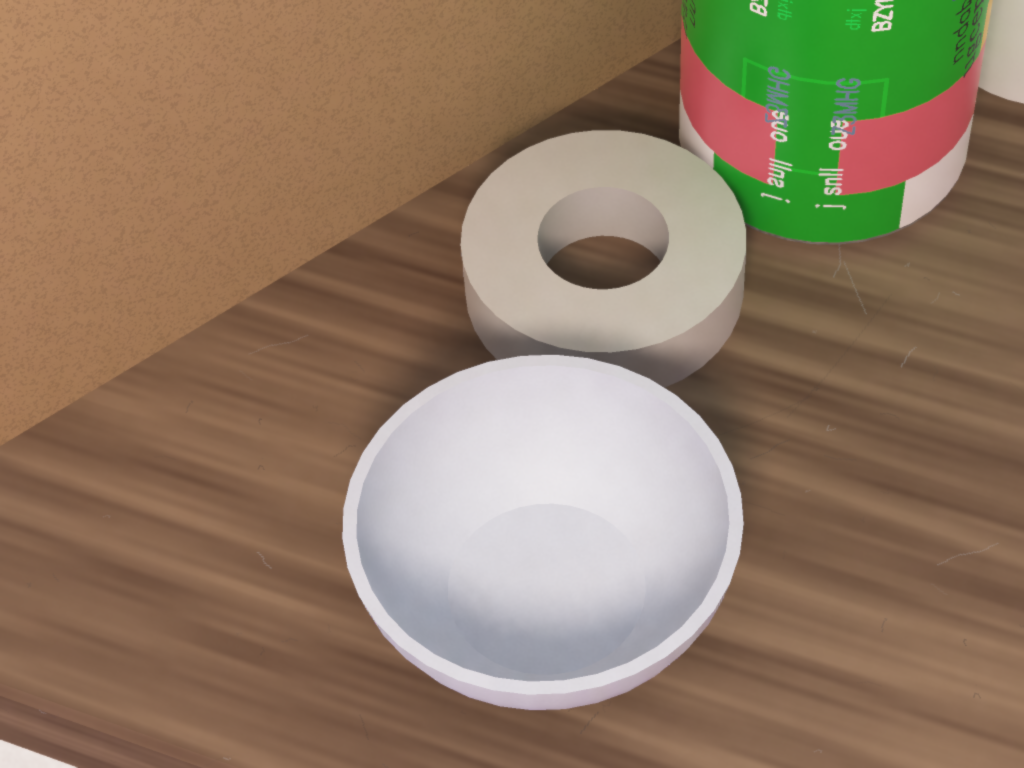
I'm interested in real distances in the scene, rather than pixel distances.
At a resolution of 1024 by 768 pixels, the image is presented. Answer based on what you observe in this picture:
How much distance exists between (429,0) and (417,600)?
14.3cm

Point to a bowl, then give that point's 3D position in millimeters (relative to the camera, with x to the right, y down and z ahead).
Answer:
(543,530), at (7, 34, 548)

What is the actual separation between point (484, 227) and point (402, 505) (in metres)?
0.08

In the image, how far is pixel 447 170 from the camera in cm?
61.4

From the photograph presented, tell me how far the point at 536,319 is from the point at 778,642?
0.315 ft

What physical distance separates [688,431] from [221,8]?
139 mm

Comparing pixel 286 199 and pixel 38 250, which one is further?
pixel 286 199

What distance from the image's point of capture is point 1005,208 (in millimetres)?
602

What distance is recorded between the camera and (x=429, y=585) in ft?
1.76

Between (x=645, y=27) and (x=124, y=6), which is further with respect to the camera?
(x=645, y=27)

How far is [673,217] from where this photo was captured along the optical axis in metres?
0.58

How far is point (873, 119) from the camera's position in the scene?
55.5 cm

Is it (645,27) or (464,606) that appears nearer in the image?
(464,606)

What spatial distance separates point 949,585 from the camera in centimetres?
53.9

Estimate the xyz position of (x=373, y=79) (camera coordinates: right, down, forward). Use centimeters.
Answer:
(-3.3, -7.3, 57.0)

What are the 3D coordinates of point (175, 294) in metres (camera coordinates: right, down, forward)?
(-0.082, -0.022, 0.577)

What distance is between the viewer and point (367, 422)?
22.53 inches

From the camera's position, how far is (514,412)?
0.55 meters
